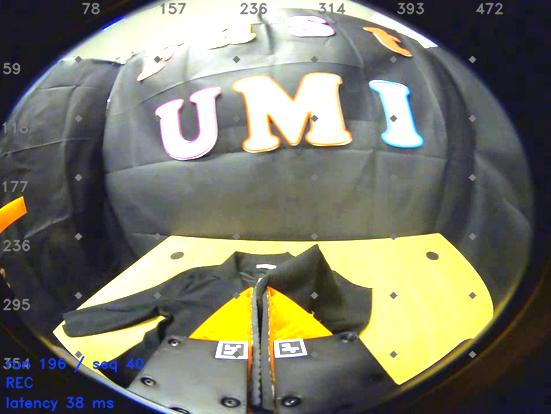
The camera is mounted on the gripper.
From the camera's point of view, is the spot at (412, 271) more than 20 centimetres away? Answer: Yes
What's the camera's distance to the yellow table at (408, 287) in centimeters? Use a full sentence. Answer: The camera is separated from the yellow table at (408, 287) by 35.0 centimetres.
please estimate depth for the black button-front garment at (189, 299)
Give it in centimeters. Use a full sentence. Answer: Measured from the camera, the black button-front garment at (189, 299) is 35.2 centimetres away.
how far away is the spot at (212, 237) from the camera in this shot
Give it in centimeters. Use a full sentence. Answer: The distance from the camera to the spot at (212, 237) is 72.8 centimetres.
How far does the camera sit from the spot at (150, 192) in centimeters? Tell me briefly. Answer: The spot at (150, 192) is at a depth of 70.2 centimetres.
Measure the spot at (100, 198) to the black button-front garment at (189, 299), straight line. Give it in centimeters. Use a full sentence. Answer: The segment joining the spot at (100, 198) and the black button-front garment at (189, 299) has a length of 87.3 centimetres.
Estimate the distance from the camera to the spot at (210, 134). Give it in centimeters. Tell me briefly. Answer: The spot at (210, 134) is at a depth of 61.1 centimetres.
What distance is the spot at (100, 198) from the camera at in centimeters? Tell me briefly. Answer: The depth of the spot at (100, 198) is 68.6 centimetres.
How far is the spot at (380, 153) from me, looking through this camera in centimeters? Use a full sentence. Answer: Judging by eye, the spot at (380, 153) is 56.6 centimetres from the camera.
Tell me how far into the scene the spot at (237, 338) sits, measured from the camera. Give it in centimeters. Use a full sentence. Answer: The spot at (237, 338) lies at roughly 7.0 centimetres from the camera.
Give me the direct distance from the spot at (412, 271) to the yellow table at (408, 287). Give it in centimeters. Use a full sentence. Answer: As the crow flies, the spot at (412, 271) to the yellow table at (408, 287) is 8.2 centimetres.
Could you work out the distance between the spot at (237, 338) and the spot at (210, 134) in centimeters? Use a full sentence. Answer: The distance of the spot at (237, 338) from the spot at (210, 134) is about 69.0 centimetres.
